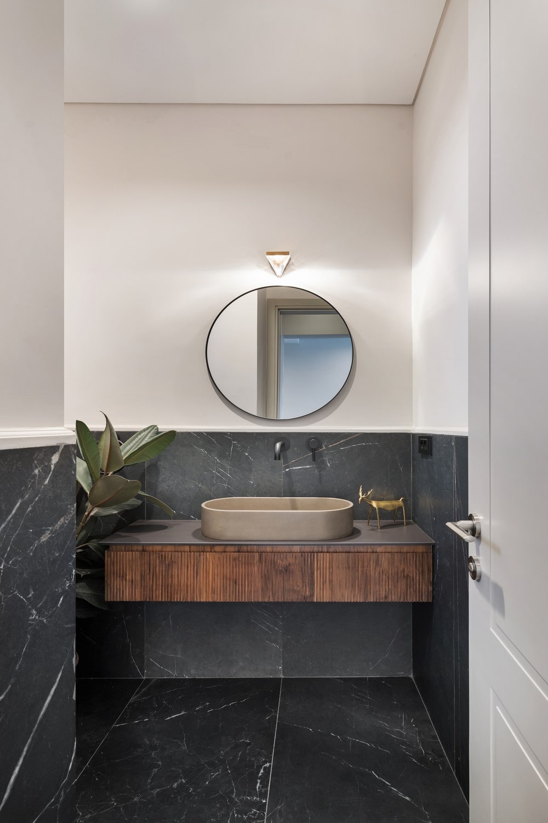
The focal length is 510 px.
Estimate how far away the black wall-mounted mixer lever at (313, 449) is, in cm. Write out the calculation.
Edge pixels: (307, 440), (315, 460)
True size: about 11.1 cm
Size in the image = sqrt((315 - 307)^2 + (460 - 440)^2) = 22 px
Depth = focal length * true size / size in the image = 510 * 11.1 / 22 = 257.3 cm
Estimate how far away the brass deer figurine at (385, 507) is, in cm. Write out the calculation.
Edge pixels: (358, 502), (405, 502)
True size: about 21.3 cm
Size in the image = 405 - 358 = 47 px
Depth = focal length * true size / size in the image = 510 * 21.3 / 47 = 231.1 cm
